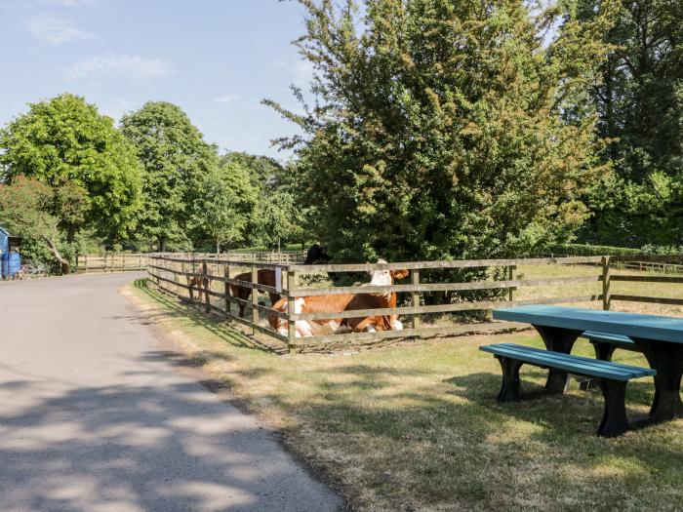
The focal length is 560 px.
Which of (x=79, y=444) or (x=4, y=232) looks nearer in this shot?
(x=79, y=444)

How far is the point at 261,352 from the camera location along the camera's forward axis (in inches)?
336

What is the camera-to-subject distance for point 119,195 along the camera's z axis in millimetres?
41406

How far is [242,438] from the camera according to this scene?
15.6 ft

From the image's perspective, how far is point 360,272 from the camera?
11922 millimetres

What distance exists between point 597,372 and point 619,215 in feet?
117

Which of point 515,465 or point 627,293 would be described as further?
point 627,293

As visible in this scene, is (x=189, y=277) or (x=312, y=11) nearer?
(x=312, y=11)

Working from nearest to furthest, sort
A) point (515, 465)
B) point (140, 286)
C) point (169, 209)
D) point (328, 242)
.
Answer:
point (515, 465)
point (328, 242)
point (140, 286)
point (169, 209)

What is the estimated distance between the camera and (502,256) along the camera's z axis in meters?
11.3

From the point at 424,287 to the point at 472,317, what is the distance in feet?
9.52

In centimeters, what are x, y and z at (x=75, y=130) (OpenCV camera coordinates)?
(-1870, -885, 3944)

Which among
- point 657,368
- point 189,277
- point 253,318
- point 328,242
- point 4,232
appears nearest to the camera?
point 657,368

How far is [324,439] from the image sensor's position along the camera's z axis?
4.65 meters

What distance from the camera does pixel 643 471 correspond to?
3896 mm

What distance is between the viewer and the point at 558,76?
11734mm

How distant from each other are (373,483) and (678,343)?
2.90m

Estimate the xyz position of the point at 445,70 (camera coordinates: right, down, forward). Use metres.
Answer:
(2.01, -3.58, 10.84)

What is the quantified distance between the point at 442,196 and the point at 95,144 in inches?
1431

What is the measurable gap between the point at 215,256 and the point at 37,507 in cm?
3074

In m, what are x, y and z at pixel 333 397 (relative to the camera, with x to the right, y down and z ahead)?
(-0.09, 1.50, 5.95)

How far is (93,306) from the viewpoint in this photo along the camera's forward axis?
16.2 meters

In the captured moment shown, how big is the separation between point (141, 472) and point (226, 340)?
5755 millimetres
